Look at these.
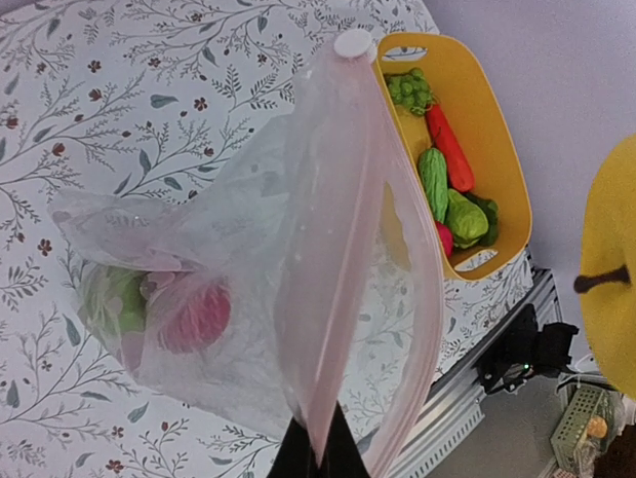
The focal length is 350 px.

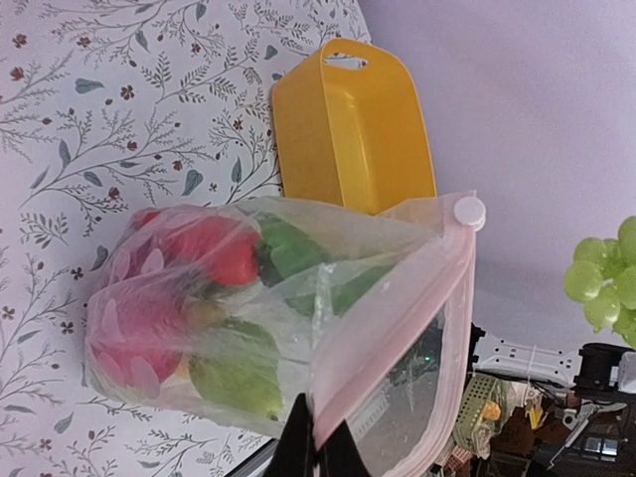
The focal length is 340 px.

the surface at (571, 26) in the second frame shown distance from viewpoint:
0.386 meters
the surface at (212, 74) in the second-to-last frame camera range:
0.379 meters
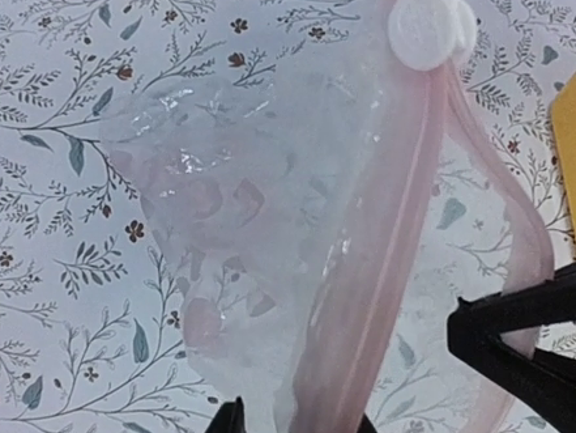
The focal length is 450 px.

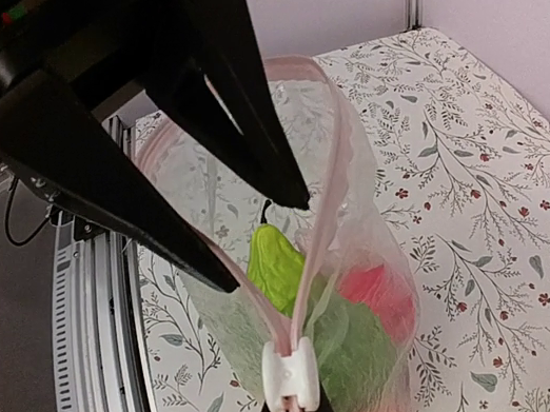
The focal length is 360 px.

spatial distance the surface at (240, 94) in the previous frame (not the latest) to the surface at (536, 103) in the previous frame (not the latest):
0.289 meters
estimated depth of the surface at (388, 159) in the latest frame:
0.503 meters
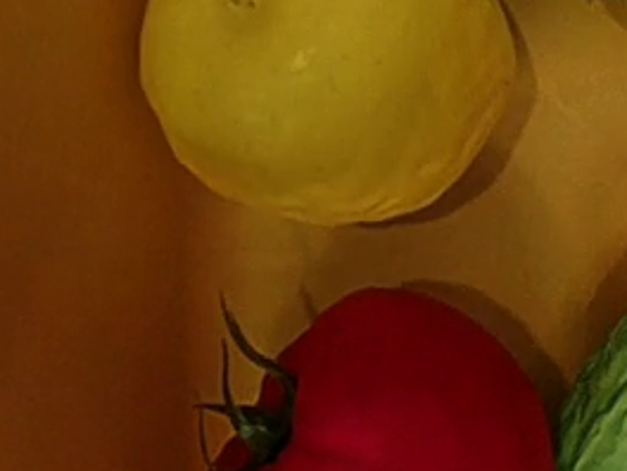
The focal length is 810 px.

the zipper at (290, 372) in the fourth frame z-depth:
0.083 meters
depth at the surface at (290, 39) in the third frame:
0.392 meters
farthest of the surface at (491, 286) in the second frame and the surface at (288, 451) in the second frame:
the surface at (491, 286) in the second frame
